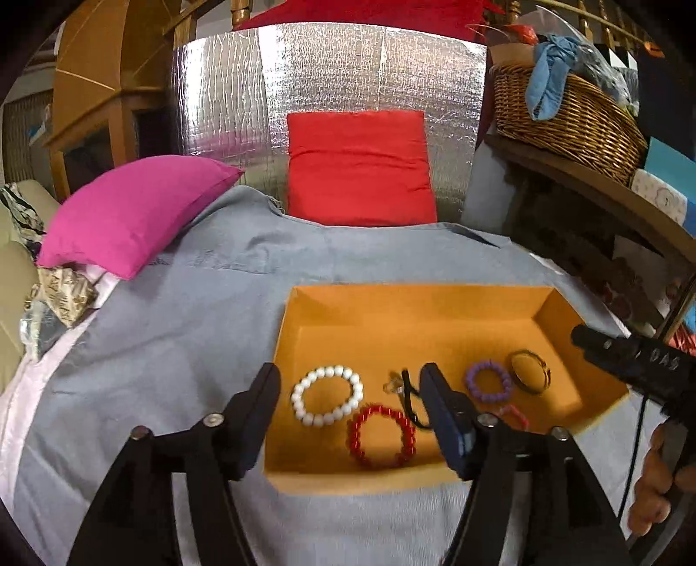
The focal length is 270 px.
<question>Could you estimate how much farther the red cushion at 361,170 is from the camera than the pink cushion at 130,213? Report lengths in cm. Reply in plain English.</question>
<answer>It's 36.4cm farther away.</answer>
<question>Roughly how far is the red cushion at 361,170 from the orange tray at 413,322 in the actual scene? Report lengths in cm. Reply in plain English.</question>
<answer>roughly 48.8cm</answer>
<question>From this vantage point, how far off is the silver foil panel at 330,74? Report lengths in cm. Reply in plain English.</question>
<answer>I'd say 58.4cm.</answer>
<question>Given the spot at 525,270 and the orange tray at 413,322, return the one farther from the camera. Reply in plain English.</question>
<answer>The spot at 525,270 is the more distant one.</answer>
